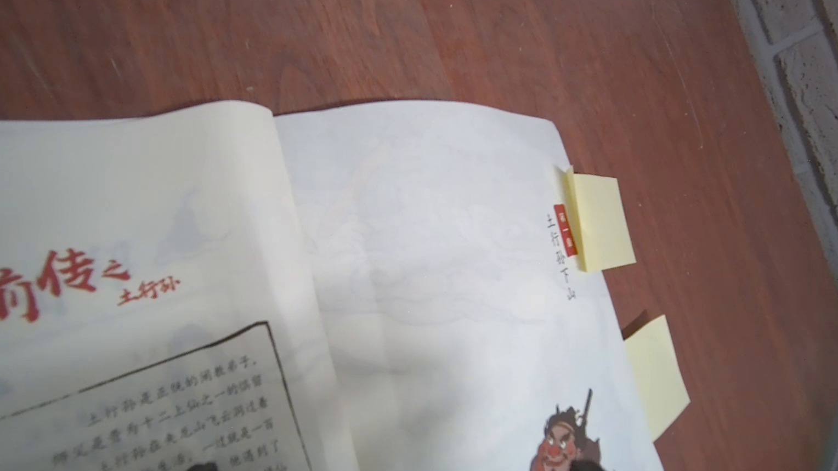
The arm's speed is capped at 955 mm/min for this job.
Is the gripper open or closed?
That can't be told, since the gripper's jaws aren't clearly visible in the photo.
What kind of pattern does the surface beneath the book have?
Wood grain
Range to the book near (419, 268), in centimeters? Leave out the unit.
13.8
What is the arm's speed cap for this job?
955 mm/min
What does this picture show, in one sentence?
An open book with Chinese text and yellow sticky notes along its right edge lies on a reddish-brown wood-look surface.
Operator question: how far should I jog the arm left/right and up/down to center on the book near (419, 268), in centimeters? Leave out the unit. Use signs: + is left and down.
(-0.8, -2.3)
